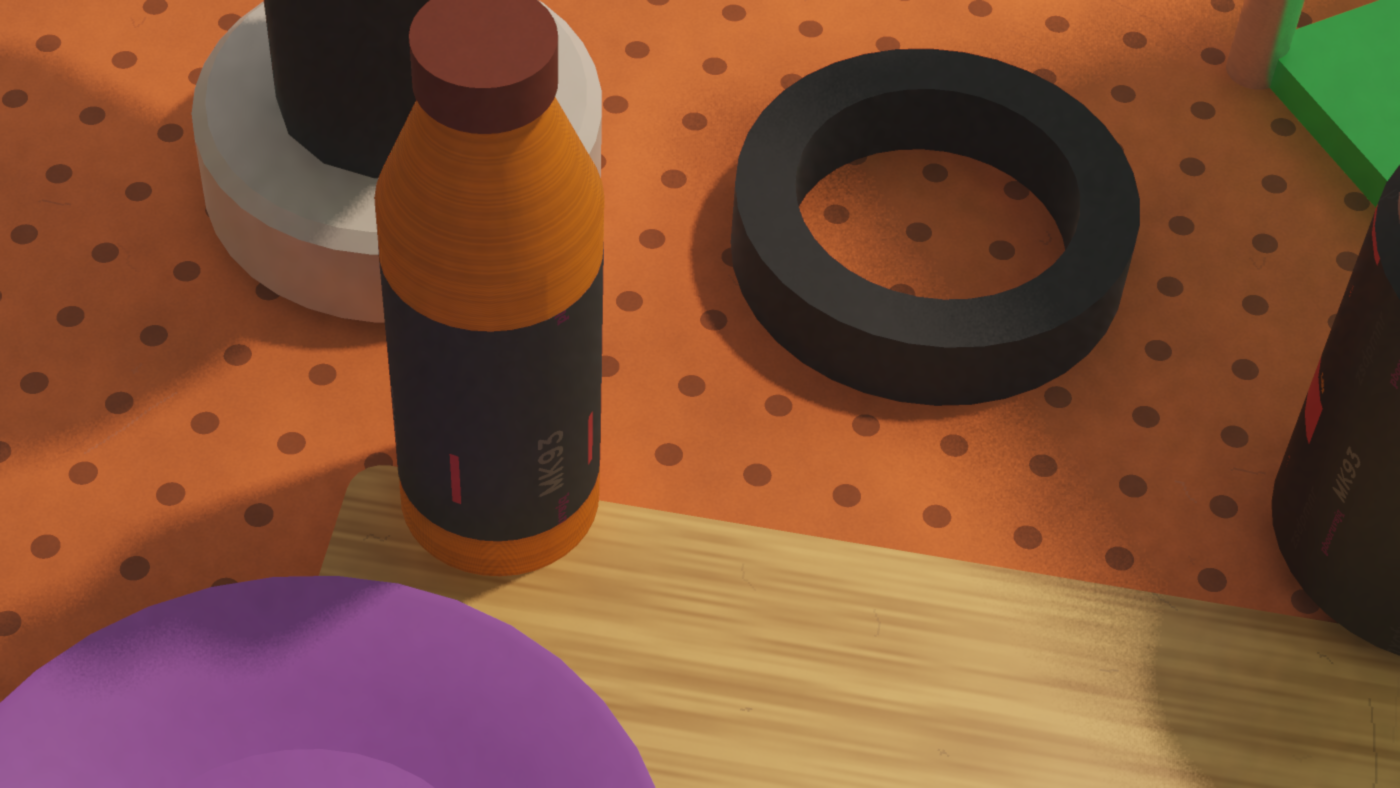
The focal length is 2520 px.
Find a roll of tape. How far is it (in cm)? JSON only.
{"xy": [908, 328], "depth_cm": 64.1}
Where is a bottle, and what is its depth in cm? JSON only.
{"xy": [492, 294], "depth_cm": 53.4}
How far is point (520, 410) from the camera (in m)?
0.57
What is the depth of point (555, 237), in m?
0.53
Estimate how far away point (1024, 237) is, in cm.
69.4
